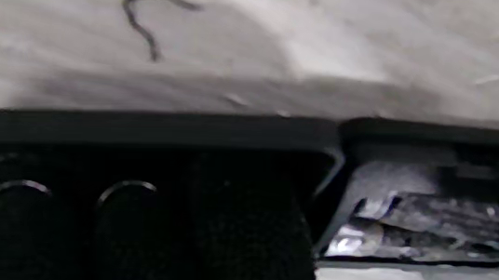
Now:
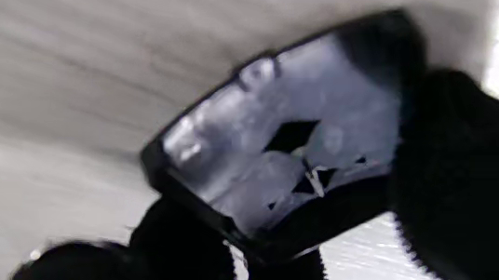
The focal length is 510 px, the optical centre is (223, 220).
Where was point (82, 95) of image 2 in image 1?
out of view
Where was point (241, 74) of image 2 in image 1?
moved
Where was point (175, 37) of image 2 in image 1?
out of view
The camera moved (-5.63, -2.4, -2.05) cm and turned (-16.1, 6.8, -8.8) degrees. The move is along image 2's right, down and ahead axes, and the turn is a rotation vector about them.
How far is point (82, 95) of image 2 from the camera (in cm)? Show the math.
Match in image 1: out of view, so can't triangulate
Depth ~ 8.0 cm
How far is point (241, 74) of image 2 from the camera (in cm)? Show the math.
Match in image 1: it moved, so can't triangulate
Depth ~ 7.4 cm
